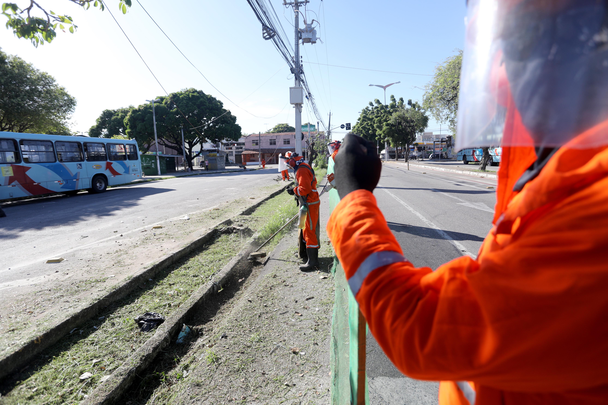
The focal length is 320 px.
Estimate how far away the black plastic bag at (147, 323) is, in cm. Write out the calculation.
Edge pixels: (140, 329), (164, 317)
True size ≈ 29.1 cm
Size in pixels = √((164 - 140)² + (329 - 317)²) = 27 px
Depth = focal length × true size / size in pixels = 320 × 29.1 / 27 = 344.9 cm
